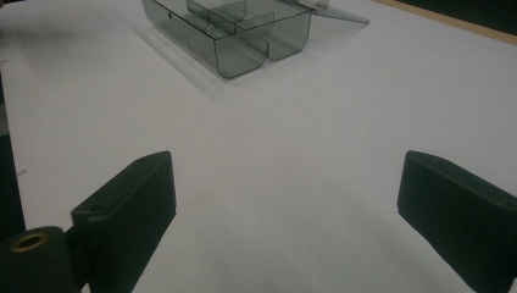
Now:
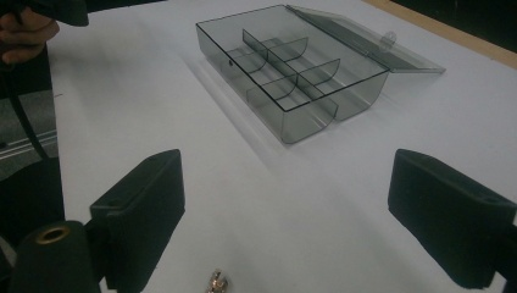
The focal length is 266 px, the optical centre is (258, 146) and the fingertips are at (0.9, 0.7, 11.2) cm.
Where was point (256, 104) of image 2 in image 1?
[200, 54]
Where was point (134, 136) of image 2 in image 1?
[85, 86]
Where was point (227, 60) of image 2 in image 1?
[167, 14]
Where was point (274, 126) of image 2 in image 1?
[213, 64]
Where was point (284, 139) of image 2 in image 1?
[222, 74]
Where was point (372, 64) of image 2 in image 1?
[297, 9]
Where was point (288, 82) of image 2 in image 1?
[227, 33]
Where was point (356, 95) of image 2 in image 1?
[286, 40]
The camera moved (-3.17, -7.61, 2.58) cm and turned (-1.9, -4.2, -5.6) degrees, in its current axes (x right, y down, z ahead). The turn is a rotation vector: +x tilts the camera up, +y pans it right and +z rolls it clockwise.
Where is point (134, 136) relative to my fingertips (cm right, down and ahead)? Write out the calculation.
Match in image 1: (85, 86)
Lens distortion: small
Corrected for the turn = (85, 86) rotated by (1.9, 4.2, 5.6) degrees = (117, 64)
Parallax in y = 64 - 136 = -72 px
Pixels from centre = 64 - 146 = -82 px
Depth = (focal length * move down - pixels from centre * move ahead) / parallax = (266 * (-7.61) - (-82) * 2.58) / (-72) = (-2024.26 - (-211.56)) / (-72) = -1812.7 / (-72) = 25.2 cm
Right of the camera = (x - centre x) * depth / focal length = (134 - 258) * 25.2 / 266 = -11.7 cm
Down from the camera = (y - centre y) * depth / focal length = (136 - 146) * 25.2 / 266 = -0.9 cm
From the fingertips = (right, down, depth) - fingertips = (-11.7, -0.9, 25.2) - (0.9, 0.7, 11.2) = (-12.6, -1.6, 14.0) cm
Would closing now pinch that exact spot? no
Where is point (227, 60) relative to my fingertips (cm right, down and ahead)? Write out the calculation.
Match in image 1: (167, 14)
Lens distortion: small
Corrected for the turn = (167, 14) rotated by (1.9, 4.2, 5.6) degrees = (200, -2)
Parallax in y = -2 - 60 = -62 px
Pixels from centre = -2 - 146 = -148 px
Depth = (focal length * move down - pixels from centre * move ahead) / parallax = (266 * (-7.61) - (-148) * 2.58) / (-62) = (-2024.26 - (-381.84)) / (-62) = -1642.42 / (-62) = 26.5 cm
Right of the camera = (x - centre x) * depth / focal length = (227 - 258) * 26.5 / 266 = -3.1 cm
Down from the camera = (y - centre y) * depth / focal length = (60 - 146) * 26.5 / 266 = -8.6 cm
From the fingertips = (right, down, depth) - fingertips = (-3.1, -8.6, 26.5) - (0.9, 0.7, 11.2) = (-4.0, -9.3, 15.3) cm
Would closing now pinch that exact spot? no
